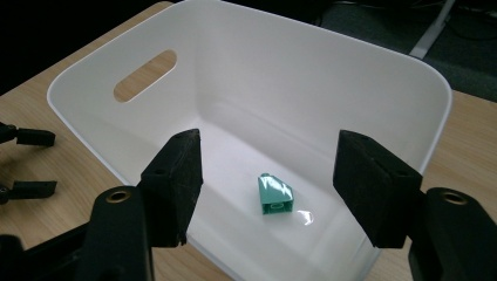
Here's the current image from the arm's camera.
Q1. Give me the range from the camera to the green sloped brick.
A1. 24.6cm

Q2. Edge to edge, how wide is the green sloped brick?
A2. 3.1cm

